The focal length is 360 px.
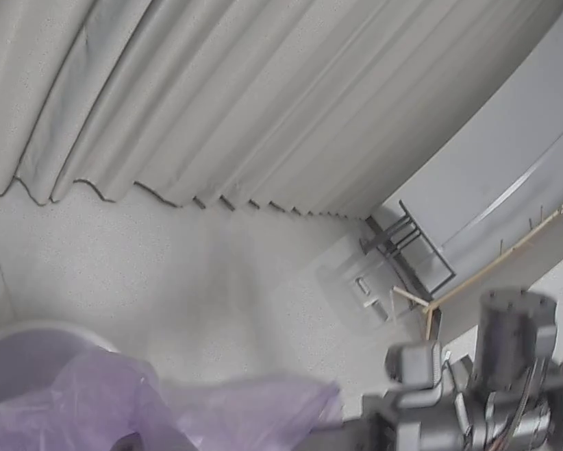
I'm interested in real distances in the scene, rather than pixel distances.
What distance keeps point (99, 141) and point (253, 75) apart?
1.475 ft

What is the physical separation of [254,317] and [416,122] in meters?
1.664

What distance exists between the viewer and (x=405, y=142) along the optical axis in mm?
2376

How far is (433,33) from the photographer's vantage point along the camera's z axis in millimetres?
1409

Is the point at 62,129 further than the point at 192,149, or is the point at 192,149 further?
the point at 192,149

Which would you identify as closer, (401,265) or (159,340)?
(159,340)

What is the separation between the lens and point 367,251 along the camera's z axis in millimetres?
2766

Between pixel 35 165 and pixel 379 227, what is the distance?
323.1cm

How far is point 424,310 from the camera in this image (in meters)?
2.648

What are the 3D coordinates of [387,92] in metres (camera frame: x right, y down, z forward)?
(0.478, -0.564, 1.567)

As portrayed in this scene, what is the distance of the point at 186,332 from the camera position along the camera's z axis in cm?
81.5

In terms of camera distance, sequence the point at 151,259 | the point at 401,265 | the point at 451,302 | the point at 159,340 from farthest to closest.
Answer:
the point at 401,265 → the point at 451,302 → the point at 151,259 → the point at 159,340

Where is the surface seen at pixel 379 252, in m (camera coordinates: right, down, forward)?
(0.849, 0.222, 3.202)

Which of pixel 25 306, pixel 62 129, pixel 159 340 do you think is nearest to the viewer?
pixel 25 306

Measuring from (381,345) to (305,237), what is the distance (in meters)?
0.675

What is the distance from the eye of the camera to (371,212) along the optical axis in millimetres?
3496

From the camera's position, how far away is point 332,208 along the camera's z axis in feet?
8.249

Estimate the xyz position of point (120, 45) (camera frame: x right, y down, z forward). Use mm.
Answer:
(-255, -321, 539)

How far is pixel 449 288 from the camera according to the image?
10.394 feet

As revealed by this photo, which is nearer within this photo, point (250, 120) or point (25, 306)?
point (25, 306)

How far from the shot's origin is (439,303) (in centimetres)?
262.6

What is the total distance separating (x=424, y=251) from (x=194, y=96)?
9.501 feet

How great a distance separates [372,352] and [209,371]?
3.561 ft
